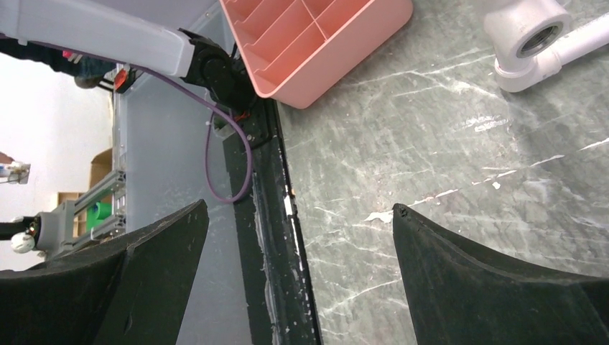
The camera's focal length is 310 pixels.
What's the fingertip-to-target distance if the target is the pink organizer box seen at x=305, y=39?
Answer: Around 35.4 cm.
